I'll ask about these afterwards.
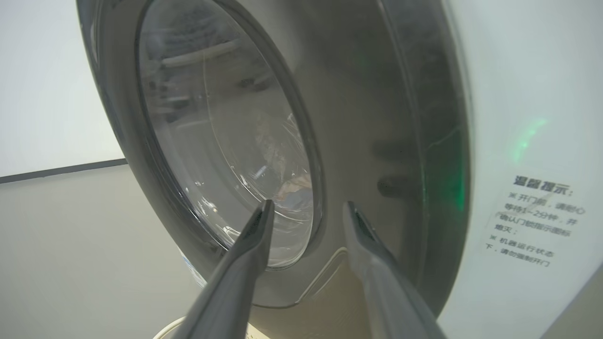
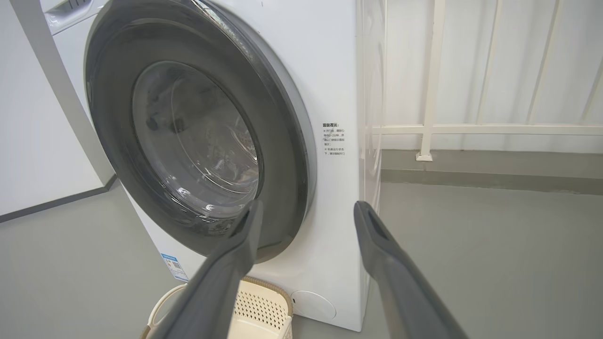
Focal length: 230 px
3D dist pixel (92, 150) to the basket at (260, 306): 1.57 metres
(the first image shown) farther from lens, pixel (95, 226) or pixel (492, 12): Pixel (95, 226)
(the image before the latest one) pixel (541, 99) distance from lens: 0.07 metres
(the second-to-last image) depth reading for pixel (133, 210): 0.94 metres
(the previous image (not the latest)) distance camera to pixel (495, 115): 0.08 metres
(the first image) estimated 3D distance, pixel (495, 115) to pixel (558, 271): 0.07 metres
